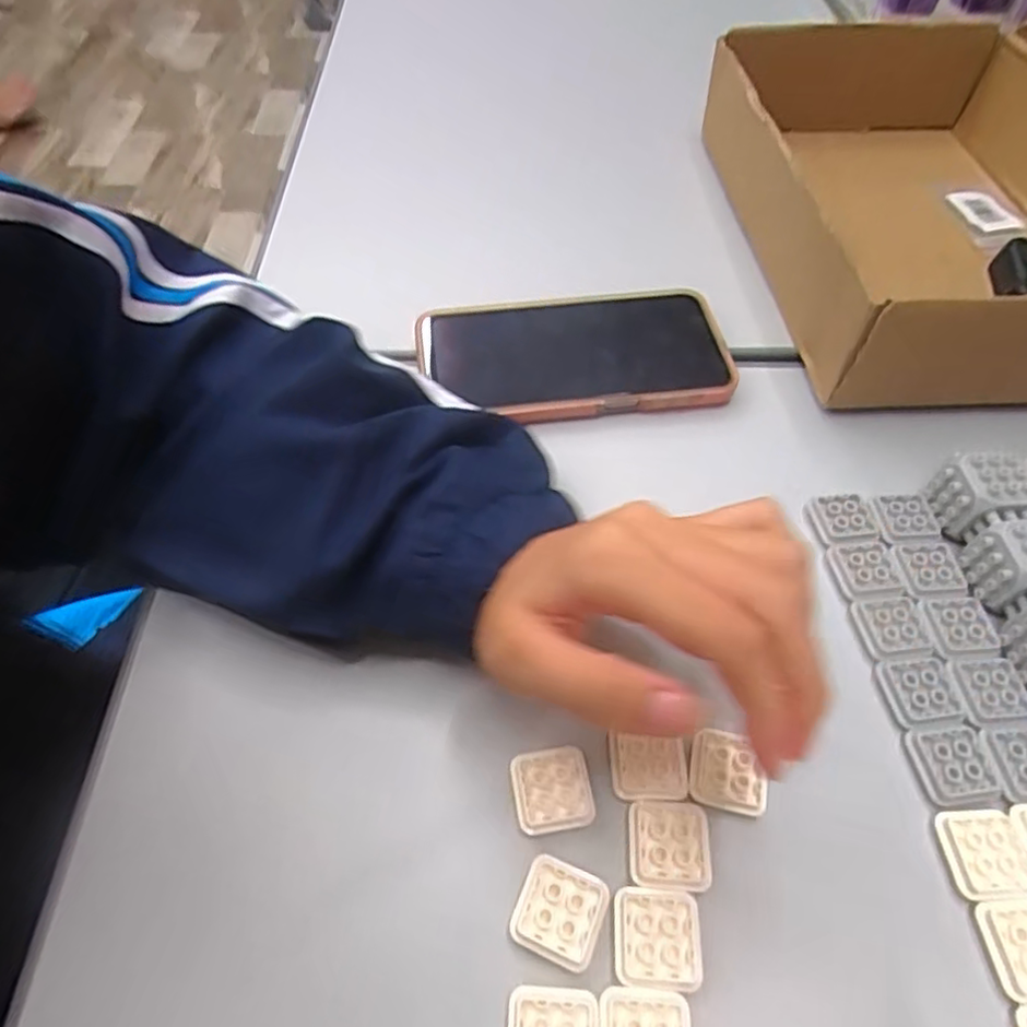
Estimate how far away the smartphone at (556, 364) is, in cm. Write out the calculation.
Opposite edges: (421, 372), (727, 348)
Physical span parallel to the image plane: about 16.8 cm
Apparent span = sqrt((727 - 421)^2 + (372 - 348)^2) = 307 px
Focal length: about 670 px
Depth = focal length * physical span / apparent span = 670 * 16.8 / 307 = 36.7 cm
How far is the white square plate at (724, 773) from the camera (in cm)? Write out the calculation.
Opposite edges: (728, 731), (728, 812)
Physical span parallel to the image plane: about 3.0 cm
Apparent span = 812 - 731 = 81 px
Depth = focal length * physical span / apparent span = 670 * 3.0 / 81 = 24.8 cm
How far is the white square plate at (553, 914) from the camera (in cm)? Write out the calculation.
Opposite edges: (577, 867), (542, 958)
Physical span parallel to the image plane: about 3.2 cm
Apparent span = sqrt((577 - 542)^2 + (958 - 867)^2) = 97 px
Depth = focal length * physical span / apparent span = 670 * 3.2 / 97 = 22.1 cm
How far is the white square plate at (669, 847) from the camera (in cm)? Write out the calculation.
Opposite edges: (669, 801), (669, 889)
Physical span parallel to the image plane: about 3.1 cm
Apparent span = 889 - 801 = 88 px
Depth = focal length * physical span / apparent span = 670 * 3.1 / 88 = 23.6 cm
